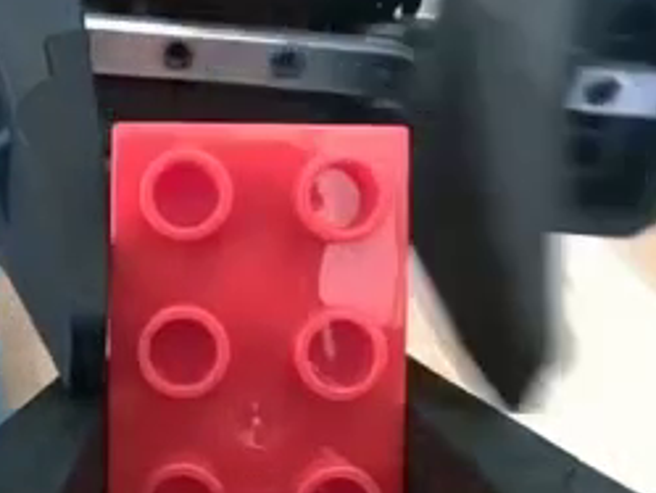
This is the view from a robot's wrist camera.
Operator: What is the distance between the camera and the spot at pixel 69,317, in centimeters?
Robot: 9.0 cm
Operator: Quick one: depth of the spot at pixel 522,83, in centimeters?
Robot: 12.4 cm
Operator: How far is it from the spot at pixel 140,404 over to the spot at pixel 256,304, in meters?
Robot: 0.016 m
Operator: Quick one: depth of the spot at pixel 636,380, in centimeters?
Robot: 40.9 cm
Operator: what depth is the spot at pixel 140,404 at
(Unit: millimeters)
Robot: 88 mm
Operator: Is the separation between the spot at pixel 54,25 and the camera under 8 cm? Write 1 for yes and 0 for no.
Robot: 0
